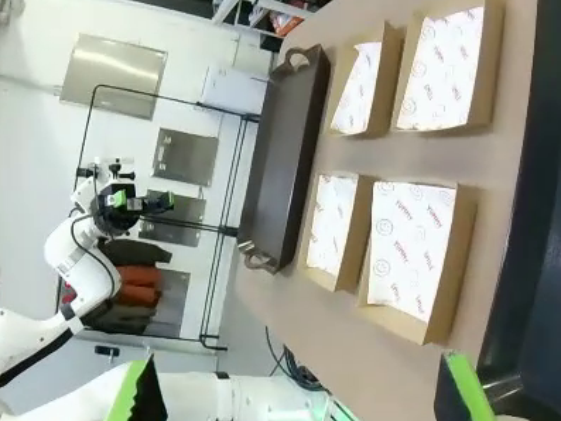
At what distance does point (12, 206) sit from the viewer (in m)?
3.843

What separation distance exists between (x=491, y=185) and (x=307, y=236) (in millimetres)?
357

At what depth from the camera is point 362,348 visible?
0.571 meters

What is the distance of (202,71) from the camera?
4.238m

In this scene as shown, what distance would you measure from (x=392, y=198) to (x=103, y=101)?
3.936 metres

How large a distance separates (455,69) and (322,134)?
33.1 cm

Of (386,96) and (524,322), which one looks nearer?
(524,322)

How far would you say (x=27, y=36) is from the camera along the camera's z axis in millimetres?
3753

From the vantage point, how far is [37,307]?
3973 millimetres

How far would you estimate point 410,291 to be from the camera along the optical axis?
50.0 cm

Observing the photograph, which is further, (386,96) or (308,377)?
(308,377)

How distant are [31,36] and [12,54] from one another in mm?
224

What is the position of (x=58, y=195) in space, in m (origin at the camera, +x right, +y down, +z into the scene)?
(-1.827, -0.131, 3.963)

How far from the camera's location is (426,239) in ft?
1.591

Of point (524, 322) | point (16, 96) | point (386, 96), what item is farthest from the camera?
point (16, 96)

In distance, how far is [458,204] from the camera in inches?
16.93

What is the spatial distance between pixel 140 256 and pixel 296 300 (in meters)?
3.507

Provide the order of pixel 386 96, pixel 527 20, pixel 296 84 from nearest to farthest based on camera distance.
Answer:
pixel 527 20
pixel 386 96
pixel 296 84

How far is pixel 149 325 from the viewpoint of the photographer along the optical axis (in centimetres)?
423.7

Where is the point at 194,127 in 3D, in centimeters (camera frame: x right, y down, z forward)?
(-72.9, -70.1, 426.7)

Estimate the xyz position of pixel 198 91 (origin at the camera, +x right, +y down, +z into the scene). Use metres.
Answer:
(-0.695, -1.015, 4.244)

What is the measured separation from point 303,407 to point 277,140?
521 mm

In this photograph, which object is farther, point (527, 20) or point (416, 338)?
point (416, 338)
